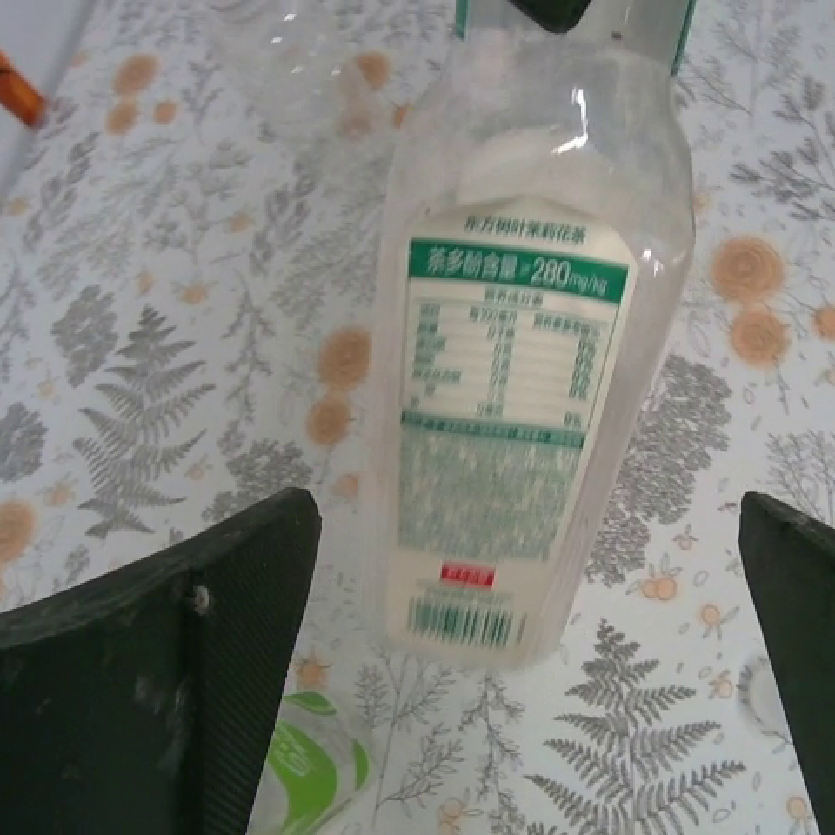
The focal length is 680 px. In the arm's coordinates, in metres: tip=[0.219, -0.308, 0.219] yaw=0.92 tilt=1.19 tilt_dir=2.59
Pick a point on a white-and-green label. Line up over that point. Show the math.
White-and-green label: pixel (515, 348)
Going straight down, the gripper lands at: (524, 504)
Error right in the image ≈ 0.005 m
Error up in the image ≈ 0.024 m
Image right, in the arm's axes = (cos(yaw), sin(yaw)) = (cos(0.92), sin(0.92)) = (0.606, 0.796)
Image up, in the arm's axes = (-sin(yaw), cos(yaw)) = (-0.796, 0.606)
Move = error right × image right + error up × image up = 0.005 × (0.606, 0.796) + 0.024 × (-0.796, 0.606) = (-0.016, 0.019) m
Goal = tip + move = (0.219, -0.308) + (-0.016, 0.019) = (0.203, -0.289) m
Length of the move = √((-0.016)² + 0.019²) = 0.025 m
Lined up before moving (within 0.02 m)? 0.025 ≥ 0.02, so no
